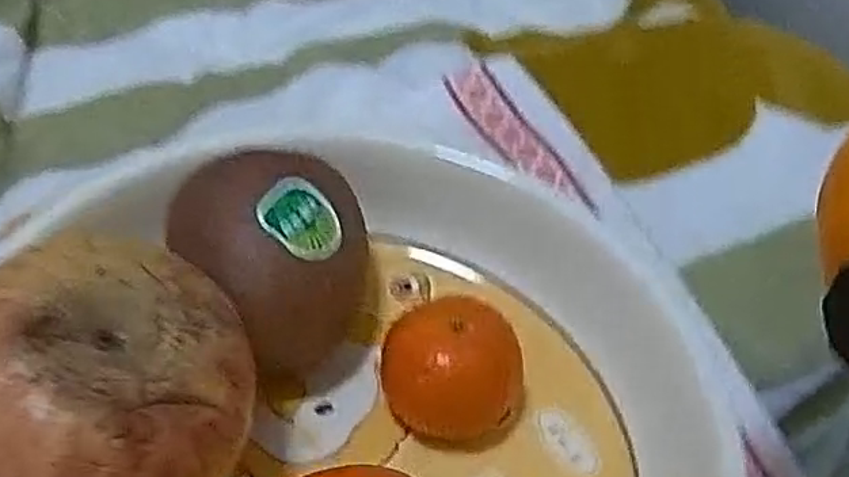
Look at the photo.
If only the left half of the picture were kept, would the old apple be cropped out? No
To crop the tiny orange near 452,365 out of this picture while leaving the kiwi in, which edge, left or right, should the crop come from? Right
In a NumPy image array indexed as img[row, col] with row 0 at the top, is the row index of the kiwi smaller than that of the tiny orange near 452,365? Yes
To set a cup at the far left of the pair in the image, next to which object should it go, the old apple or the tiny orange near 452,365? The old apple
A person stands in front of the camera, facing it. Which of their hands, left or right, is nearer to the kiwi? Right
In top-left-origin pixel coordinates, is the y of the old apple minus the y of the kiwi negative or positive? Positive
